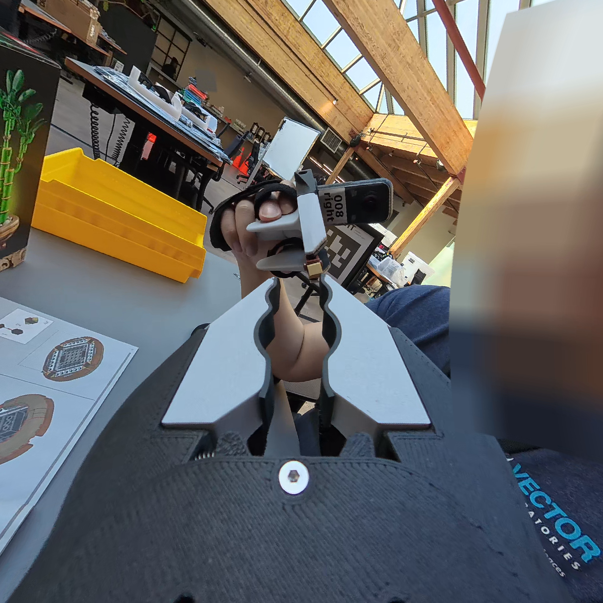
Between the open instruction booklet at (59, 375) and the yellow tray at (120, 215), what's closest to the camera? Answer: open instruction booklet
Of the two, point (297, 300) and point (45, 320), which is closest to the camera? Answer: point (45, 320)
From this vantage point, how far off is point (397, 75)? Use millimetres. Number only. Answer: 3867
Does the gap between the lens and point (256, 410) exceed 200 mm? Return a boolean. Answer: false
Tell me the distance from the viewpoint to point (121, 14). Use millimetres. Number only. Answer: 4694
how far is it point (45, 320) to the open instruction booklet at (59, 375)
Use millimetres. Number only. Answer: 88
